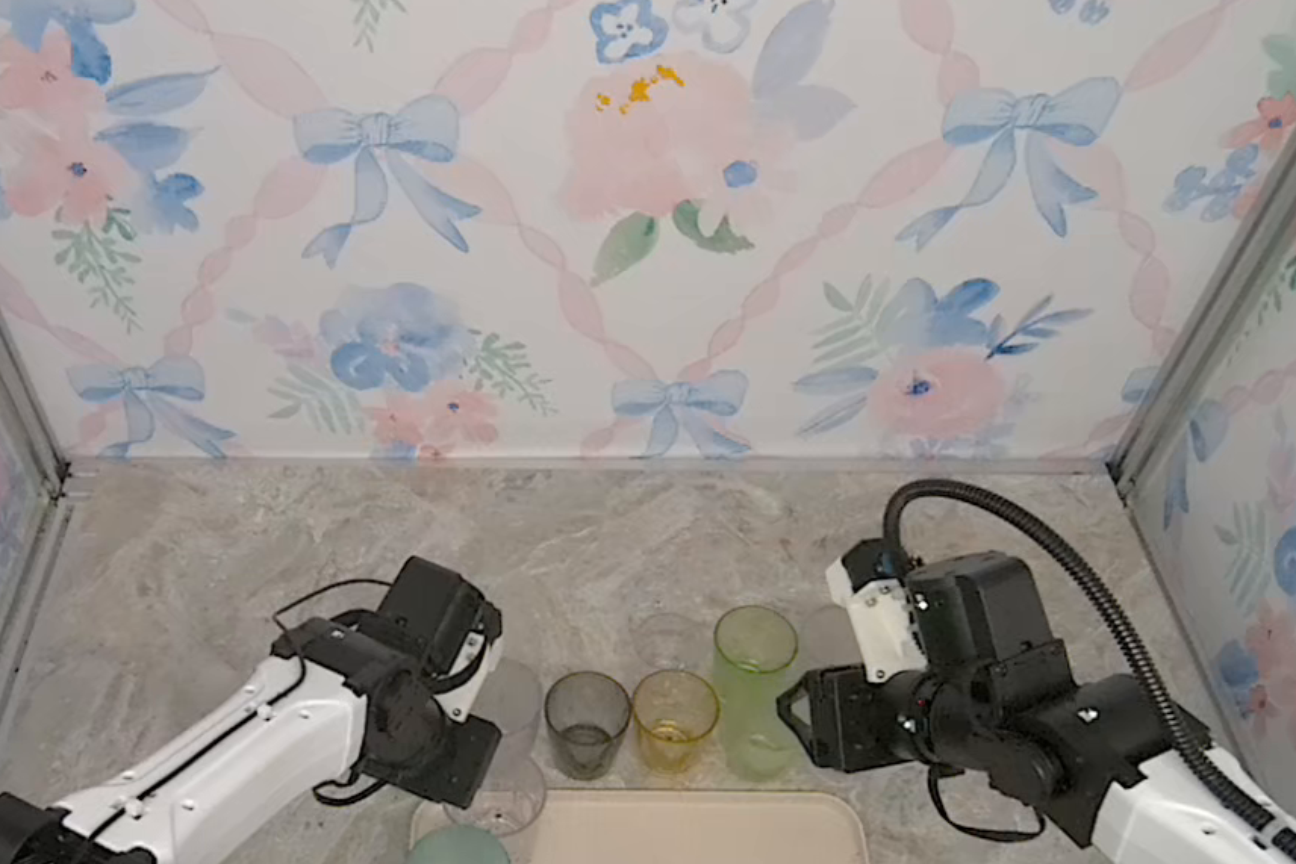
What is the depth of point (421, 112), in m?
0.984
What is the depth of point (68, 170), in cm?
101.3
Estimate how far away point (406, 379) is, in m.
1.201
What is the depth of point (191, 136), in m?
0.998
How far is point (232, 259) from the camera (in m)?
1.089
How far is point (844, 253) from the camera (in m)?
1.088
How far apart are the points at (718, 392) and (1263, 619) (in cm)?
56.8
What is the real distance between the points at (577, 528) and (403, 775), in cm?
48.4
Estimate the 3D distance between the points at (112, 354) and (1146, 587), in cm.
109.1
